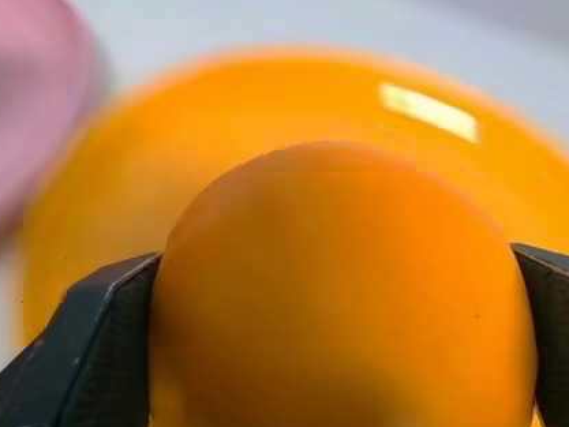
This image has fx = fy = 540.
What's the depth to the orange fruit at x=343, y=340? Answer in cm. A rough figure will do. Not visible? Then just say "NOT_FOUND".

roughly 7 centimeters

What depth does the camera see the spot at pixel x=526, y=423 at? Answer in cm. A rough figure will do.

roughly 8 centimeters

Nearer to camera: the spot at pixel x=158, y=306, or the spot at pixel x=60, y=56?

the spot at pixel x=158, y=306

